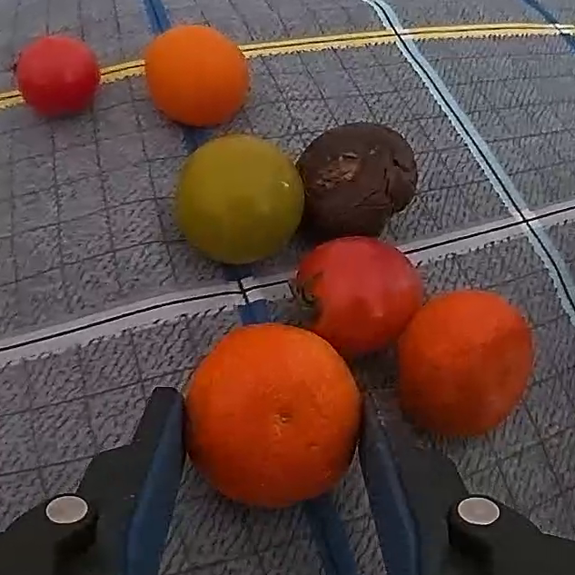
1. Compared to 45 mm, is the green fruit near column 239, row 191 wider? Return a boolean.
false
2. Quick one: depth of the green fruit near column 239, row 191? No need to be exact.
about 146 mm
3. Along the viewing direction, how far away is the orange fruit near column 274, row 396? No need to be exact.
about 111 mm
